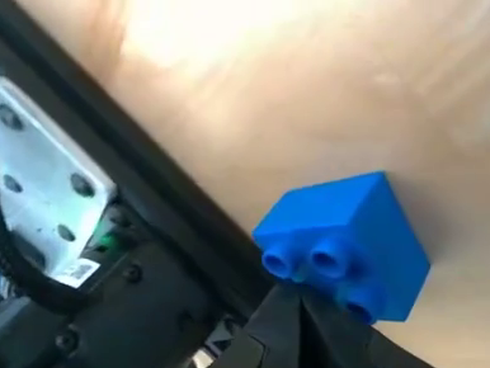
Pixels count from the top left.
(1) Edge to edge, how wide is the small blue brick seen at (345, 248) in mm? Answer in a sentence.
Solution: Edge to edge, the small blue brick seen at (345, 248) spans 39mm.
